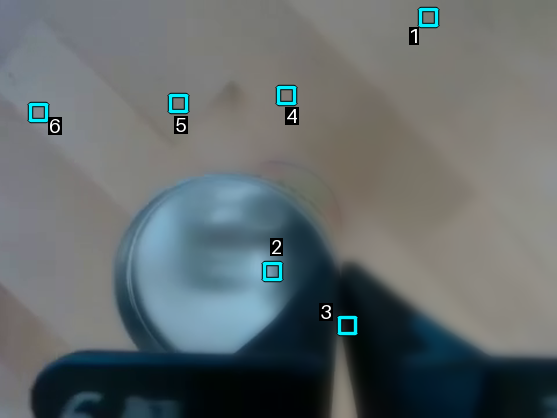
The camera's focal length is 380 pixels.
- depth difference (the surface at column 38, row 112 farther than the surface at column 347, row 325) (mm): 115
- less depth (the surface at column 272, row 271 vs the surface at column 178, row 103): surface at column 272, row 271
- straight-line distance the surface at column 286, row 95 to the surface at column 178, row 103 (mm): 54
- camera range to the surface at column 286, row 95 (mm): 180
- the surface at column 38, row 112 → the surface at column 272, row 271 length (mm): 165
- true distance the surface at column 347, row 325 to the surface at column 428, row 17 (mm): 144
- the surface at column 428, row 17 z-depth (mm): 163
